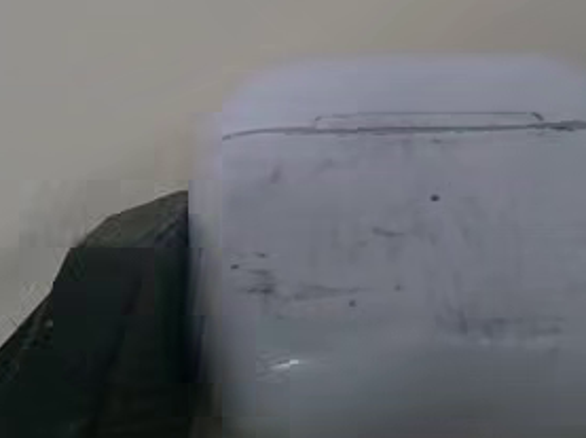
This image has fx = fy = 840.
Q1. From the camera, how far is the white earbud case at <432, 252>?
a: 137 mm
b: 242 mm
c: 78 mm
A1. c: 78 mm

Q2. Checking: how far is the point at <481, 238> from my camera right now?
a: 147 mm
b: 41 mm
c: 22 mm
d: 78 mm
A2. d: 78 mm

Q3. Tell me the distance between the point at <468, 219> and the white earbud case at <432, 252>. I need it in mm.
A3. 5 mm

